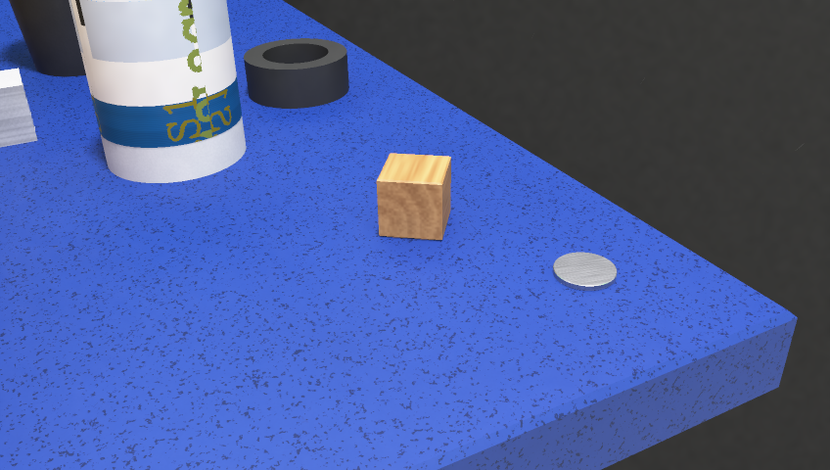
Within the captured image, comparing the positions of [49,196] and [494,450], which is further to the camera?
[49,196]

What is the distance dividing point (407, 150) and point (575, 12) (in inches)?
19.09

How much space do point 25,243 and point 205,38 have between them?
9.6cm

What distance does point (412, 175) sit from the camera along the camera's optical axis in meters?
0.261

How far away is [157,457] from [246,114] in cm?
21.7

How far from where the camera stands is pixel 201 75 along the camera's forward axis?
0.297 metres

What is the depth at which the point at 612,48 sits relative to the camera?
723 mm

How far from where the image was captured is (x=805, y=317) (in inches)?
23.88

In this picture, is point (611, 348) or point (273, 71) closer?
point (611, 348)

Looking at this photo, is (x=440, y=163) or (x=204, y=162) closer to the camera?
(x=440, y=163)

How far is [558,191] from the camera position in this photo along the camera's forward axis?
0.297 m

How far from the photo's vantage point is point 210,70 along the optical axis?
300 millimetres

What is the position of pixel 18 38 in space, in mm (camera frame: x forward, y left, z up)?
(488, 243, 120)

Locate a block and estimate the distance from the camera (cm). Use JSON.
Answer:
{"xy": [414, 196], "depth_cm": 26.0}

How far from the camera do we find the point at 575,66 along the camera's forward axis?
0.777m

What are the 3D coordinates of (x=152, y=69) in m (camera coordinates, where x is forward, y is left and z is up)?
(0.287, 0.095, 0.060)

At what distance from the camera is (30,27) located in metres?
0.410

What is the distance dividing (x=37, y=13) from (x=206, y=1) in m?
0.164
